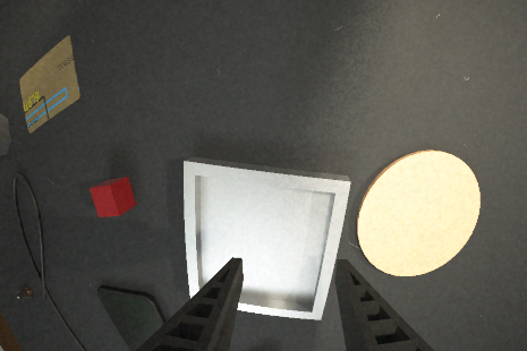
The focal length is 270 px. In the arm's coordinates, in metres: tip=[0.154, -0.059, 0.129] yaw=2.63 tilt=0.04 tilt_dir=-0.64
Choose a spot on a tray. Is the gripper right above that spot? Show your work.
Tray: at (264, 232)
Spot straight below the gripper: (293, 224)
Gap right in the image ≈ -0.018 m
Gap up in the image ≈ -0.008 m
Image right, in the arm's axes = (cos(yaw), sin(yaw)) = (cos(2.63), sin(2.63)) = (-0.872, 0.490)
Image up, in the arm's axes = (-sin(yaw), cos(yaw)) = (-0.490, -0.872)
Move = gap right · image right + gap up · image up = -0.018 · (-0.872, 0.490) + (-0.008) · (-0.490, -0.872) = (0.020, -0.002) m
Target = tip + move = (0.154, -0.059) + (0.020, -0.002) = (0.174, -0.061) m
Length of the move = √(0.020² + (-0.002)²) = 0.02010 m
Lined up (within 0.02 m)? 0.02010 ≥ 0.02, so no
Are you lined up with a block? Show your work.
Block: at (113, 198)
Spot straight below the gripper: (293, 224)
Gap right in the image ≈ -0.114 m
Gap up in the image ≈ 0.015 m
Image right, in the arm's axes = (cos(yaw), sin(yaw)) = (cos(2.63), sin(2.63)) = (-0.872, 0.490)
Image up, in the arm's axes = (-sin(yaw), cos(yaw)) = (-0.490, -0.872)
Move = gap right · image right + gap up · image up = -0.114 · (-0.872, 0.490) + 0.015 · (-0.490, -0.872) = (0.092, -0.069) m
Target = tip + move = (0.154, -0.059) + (0.092, -0.069) = (0.246, -0.128) m
Length of the move = √(0.092² + (-0.069)²) = 0.115 m
Lined up (within 0.02 m)? 0.115 ≥ 0.02, so no
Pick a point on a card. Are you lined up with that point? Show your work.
Card: at (50, 85)
Spot straight below the gripper: (293, 224)
Gap right in the image ≈ -0.198 m
Gap up in the image ≈ 0.093 m
Image right, in the arm's axes = (cos(yaw), sin(yaw)) = (cos(2.63), sin(2.63)) = (-0.872, 0.490)
Image up, in the arm's axes = (-sin(yaw), cos(yaw)) = (-0.490, -0.872)
Move = gap right · image right + gap up · image up = -0.198 · (-0.872, 0.490) + 0.093 · (-0.490, -0.872) = (0.127, -0.178) m
Target = tip + move = (0.154, -0.059) + (0.127, -0.178) = (0.281, -0.237) m
Length of the move = √(0.127² + (-0.178)²) = 0.219 m
Lined up (within 0.02 m)? 0.219 ≥ 0.02, so no
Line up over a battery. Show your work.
Battery: at (25, 294)
Spot straight below the gripper: (293, 224)
Gap right in the image ≈ -0.344 m
Gap up in the image ≈ -0.153 m
Image right, in the arm's axes = (cos(yaw), sin(yaw)) = (cos(2.63), sin(2.63)) = (-0.872, 0.490)
Image up, in the arm's axes = (-sin(yaw), cos(yaw)) = (-0.490, -0.872)
Move = gap right · image right + gap up · image up = -0.344 · (-0.872, 0.490) + (-0.153) · (-0.490, -0.872) = (0.375, -0.035) m
Target = tip + move = (0.154, -0.059) + (0.375, -0.035) = (0.529, -0.094) m
Length of the move = √(0.375² + (-0.035)²) = 0.377 m
Lined up to begin with (within 0.02 m)? 0.377 ≥ 0.02, so no
